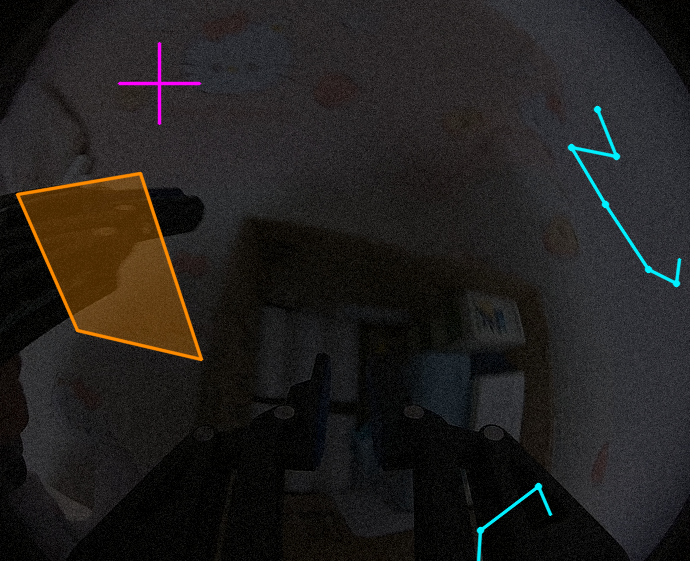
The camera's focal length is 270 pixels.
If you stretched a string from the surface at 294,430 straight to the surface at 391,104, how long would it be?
38.3 cm
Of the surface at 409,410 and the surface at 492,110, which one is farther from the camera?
the surface at 492,110
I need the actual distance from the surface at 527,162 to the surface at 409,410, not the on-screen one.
40.8 cm
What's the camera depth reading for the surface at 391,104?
29.7 cm
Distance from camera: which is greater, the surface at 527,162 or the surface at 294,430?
the surface at 527,162
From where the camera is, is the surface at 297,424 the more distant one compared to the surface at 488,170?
no
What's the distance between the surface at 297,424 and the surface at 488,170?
41.6 cm
